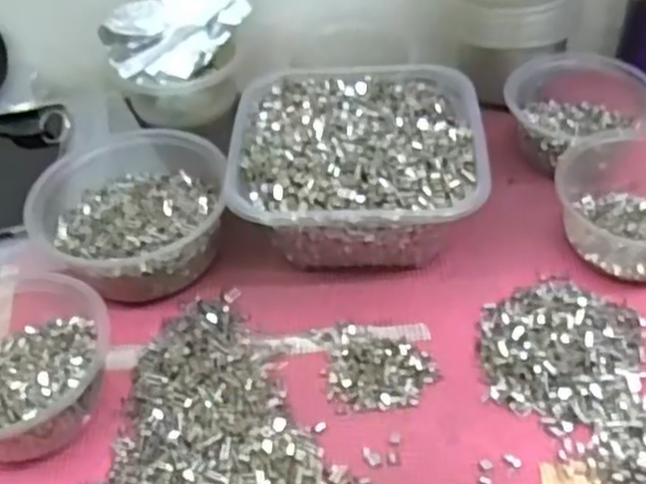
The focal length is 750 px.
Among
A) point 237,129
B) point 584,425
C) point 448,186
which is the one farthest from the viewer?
point 237,129

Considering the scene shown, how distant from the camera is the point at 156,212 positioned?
53.4 cm

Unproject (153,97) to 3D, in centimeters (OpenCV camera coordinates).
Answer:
(-14.2, -12.2, 63.2)

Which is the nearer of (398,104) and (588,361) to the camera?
(588,361)

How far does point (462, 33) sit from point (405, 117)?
13.1 centimetres

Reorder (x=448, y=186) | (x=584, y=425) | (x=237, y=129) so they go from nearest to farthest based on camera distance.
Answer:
(x=584, y=425) → (x=448, y=186) → (x=237, y=129)

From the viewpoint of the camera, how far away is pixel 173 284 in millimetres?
518

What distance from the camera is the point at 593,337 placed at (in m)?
0.457

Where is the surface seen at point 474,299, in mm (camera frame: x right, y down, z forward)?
(104, 39, 508)

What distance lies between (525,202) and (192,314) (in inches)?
10.31

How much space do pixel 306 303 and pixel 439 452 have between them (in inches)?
5.72

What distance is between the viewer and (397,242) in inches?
19.52

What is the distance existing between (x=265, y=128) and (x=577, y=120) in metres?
0.262

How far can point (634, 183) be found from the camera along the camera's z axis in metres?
0.573

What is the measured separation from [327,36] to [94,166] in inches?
8.98

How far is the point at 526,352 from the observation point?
17.96 inches

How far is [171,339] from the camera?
0.483m

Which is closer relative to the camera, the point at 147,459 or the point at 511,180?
the point at 147,459

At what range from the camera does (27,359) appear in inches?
17.65

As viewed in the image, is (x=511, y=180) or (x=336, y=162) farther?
(x=511, y=180)

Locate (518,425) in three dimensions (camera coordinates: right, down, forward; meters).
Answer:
(0.116, 0.109, 0.437)

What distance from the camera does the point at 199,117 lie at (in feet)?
2.146

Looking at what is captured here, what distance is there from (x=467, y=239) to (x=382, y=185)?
9.7 cm
